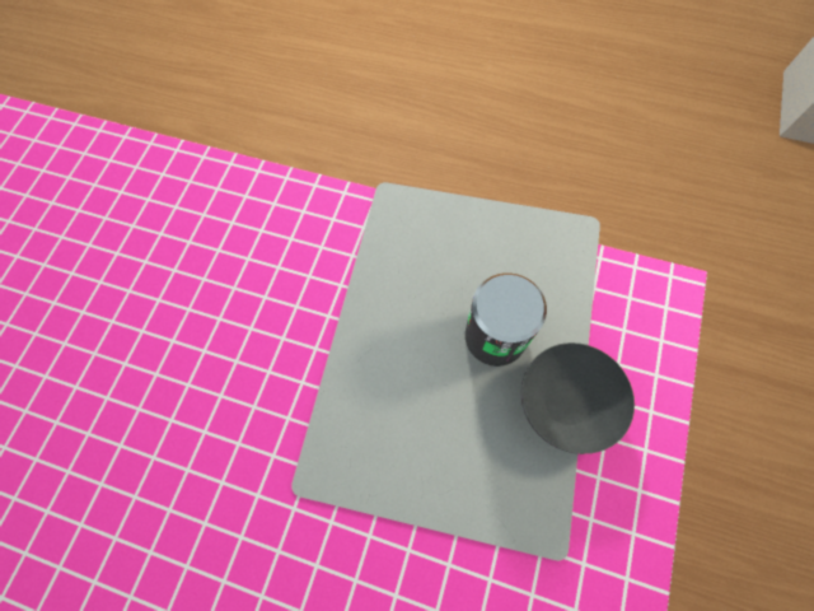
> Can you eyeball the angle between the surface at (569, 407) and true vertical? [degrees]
about 90°
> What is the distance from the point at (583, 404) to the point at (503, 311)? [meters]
about 0.17 m
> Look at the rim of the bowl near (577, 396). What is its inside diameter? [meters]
about 0.12 m
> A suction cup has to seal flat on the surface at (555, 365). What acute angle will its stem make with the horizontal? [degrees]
about 55°
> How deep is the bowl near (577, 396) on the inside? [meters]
about 0.04 m
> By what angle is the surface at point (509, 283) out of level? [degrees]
about 0°
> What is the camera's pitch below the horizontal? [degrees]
about 69°
